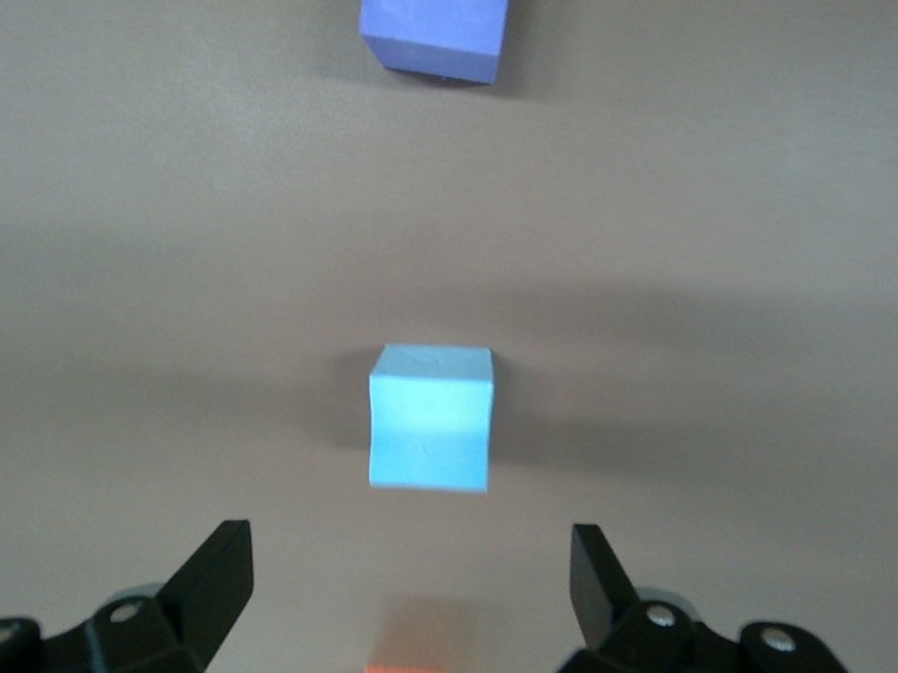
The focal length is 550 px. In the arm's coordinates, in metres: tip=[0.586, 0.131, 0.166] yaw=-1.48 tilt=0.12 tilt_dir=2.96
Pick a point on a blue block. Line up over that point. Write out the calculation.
Blue block: at (431, 415)
Where the gripper would land: (435, 408)
Gap right in the image ~ -0.002 m
Gap up in the image ~ -0.004 m
Image right, in the arm's axes = (cos(yaw), sin(yaw)) = (cos(-1.48), sin(-1.48)) = (0.091, -0.996)
Image up, in the arm's axes = (-sin(yaw), cos(yaw)) = (0.996, 0.091)
Move = gap right * image right + gap up * image up = -0.002 * (0.091, -0.996) + (-0.004) * (0.996, 0.091) = (-0.004, 0.002) m
Target = tip + move = (0.586, 0.131) + (-0.004, 0.002) = (0.582, 0.133) m
Length of the move = sqrt((-0.004)**2 + 0.002**2) = 0.004 m
Lined up before the move (within 0.02 m)? 0.004 < 0.02, so yes
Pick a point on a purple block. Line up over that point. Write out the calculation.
Purple block: at (432, 37)
Where the gripper would land: (435, 408)
Gap right in the image ~ 0.002 m
Gap up in the image ~ 0.167 m
Image right, in the arm's axes = (cos(yaw), sin(yaw)) = (cos(-1.48), sin(-1.48)) = (0.091, -0.996)
Image up, in the arm's axes = (-sin(yaw), cos(yaw)) = (0.996, 0.091)
Move = gap right * image right + gap up * image up = 0.002 * (0.091, -0.996) + 0.167 * (0.996, 0.091) = (0.167, 0.013) m
Target = tip + move = (0.586, 0.131) + (0.167, 0.013) = (0.753, 0.144) m
Length of the move = sqrt(0.167**2 + 0.013**2) = 0.168 m
Lined up before the move (within 0.02 m)? 0.168 >= 0.02, so no
